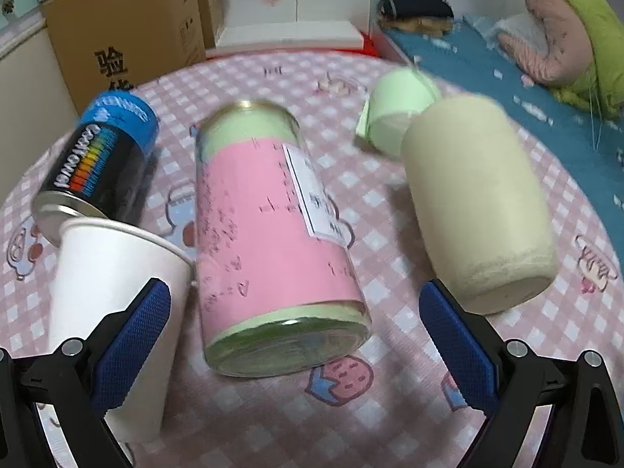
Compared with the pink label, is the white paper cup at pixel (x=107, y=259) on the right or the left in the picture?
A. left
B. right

A

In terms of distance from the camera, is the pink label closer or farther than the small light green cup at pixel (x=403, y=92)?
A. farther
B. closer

B

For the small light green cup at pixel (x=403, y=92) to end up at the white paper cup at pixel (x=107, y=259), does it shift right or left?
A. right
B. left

B

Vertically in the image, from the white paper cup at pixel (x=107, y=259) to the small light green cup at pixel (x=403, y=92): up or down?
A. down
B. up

B

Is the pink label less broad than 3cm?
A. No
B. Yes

A

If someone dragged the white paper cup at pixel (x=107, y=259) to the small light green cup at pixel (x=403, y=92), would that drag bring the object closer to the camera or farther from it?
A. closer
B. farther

B

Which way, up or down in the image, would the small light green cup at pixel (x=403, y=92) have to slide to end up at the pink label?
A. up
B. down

B

